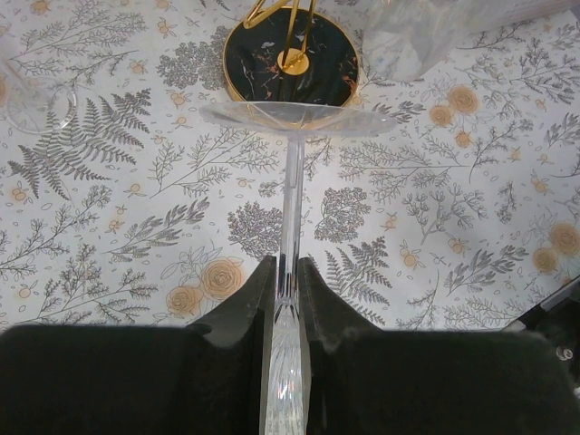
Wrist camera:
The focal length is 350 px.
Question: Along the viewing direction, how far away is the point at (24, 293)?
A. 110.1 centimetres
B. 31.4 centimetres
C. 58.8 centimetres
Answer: B

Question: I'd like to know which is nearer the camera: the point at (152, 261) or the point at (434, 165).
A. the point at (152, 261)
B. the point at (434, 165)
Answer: A

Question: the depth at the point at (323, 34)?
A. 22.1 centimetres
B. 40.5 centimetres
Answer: B

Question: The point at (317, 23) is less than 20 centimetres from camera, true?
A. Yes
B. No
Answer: B

